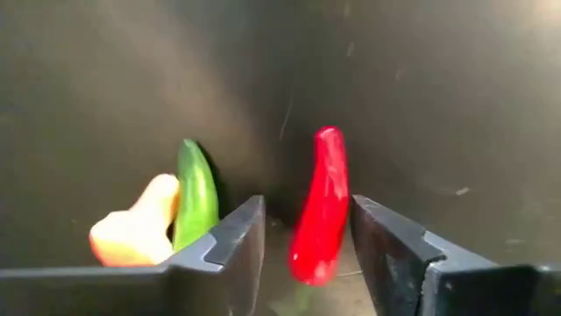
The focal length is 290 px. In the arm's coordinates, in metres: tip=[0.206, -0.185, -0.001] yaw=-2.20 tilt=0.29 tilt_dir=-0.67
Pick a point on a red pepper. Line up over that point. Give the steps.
Red pepper: pixel (323, 202)
Where the gripper would land: (315, 207)
Offset right in the picture ≈ 0.002 m
Offset up in the picture ≈ 0.004 m
Picture right, in the arm's axes = (cos(yaw), sin(yaw)) = (cos(-2.20), sin(-2.20)) = (-0.589, -0.808)
Picture up, in the arm's axes = (-sin(yaw), cos(yaw)) = (0.808, -0.589)
Move = offset right · picture right + offset up · picture up = 0.002 · (-0.589, -0.808) + 0.004 · (0.808, -0.589) = (0.002, -0.004) m
Target = tip + move = (0.206, -0.185) + (0.002, -0.004) = (0.208, -0.189) m
Length of the move = √(0.002² + (-0.004)²) = 0.004 m
Already lined up (within 0.02 m)? 0.004 < 0.02, so yes
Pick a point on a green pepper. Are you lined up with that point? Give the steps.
Green pepper: pixel (195, 197)
Where the gripper would land: (315, 207)
Offset right in the picture ≈ -0.045 m
Offset up in the picture ≈ 0.004 m
Picture right, in the arm's axes = (cos(yaw), sin(yaw)) = (cos(-2.20), sin(-2.20)) = (-0.589, -0.808)
Picture up, in the arm's axes = (-sin(yaw), cos(yaw)) = (0.808, -0.589)
Move = offset right · picture right + offset up · picture up = -0.045 · (-0.589, -0.808) + 0.004 · (0.808, -0.589) = (0.030, 0.034) m
Target = tip + move = (0.206, -0.185) + (0.030, 0.034) = (0.236, -0.151) m
Length of the move = √(0.030² + 0.034²) = 0.045 m
Lined up (within 0.02 m)? 0.045 ≥ 0.02, so no
